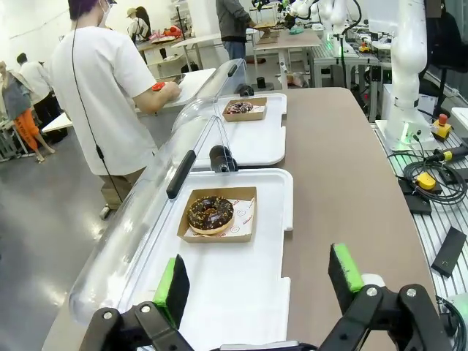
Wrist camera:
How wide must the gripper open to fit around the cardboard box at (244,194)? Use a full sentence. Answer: The real width of the cardboard box at (244,194) is roughly 5.8 in.
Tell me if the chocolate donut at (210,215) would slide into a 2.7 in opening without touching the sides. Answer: no
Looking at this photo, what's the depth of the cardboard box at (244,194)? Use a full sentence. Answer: The picture puts the cardboard box at (244,194) at a depth of 22.2 in.
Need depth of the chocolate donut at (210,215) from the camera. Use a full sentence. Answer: From the look of it, the chocolate donut at (210,215) is 19.9 in from the camera.
